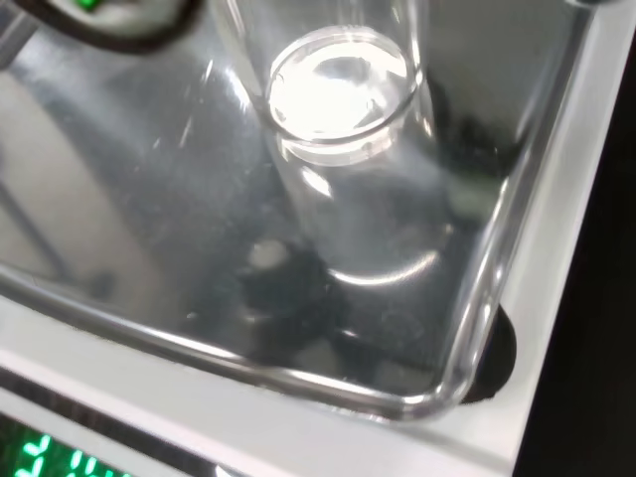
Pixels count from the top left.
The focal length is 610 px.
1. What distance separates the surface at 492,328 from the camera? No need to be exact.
14 centimeters.
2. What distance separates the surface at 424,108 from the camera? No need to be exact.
17 centimeters.
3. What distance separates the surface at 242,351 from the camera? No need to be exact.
14 centimeters.
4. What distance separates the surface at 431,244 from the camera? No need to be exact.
15 centimeters.
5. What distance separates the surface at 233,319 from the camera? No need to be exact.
15 centimeters.
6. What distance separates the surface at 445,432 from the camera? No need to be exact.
14 centimeters.
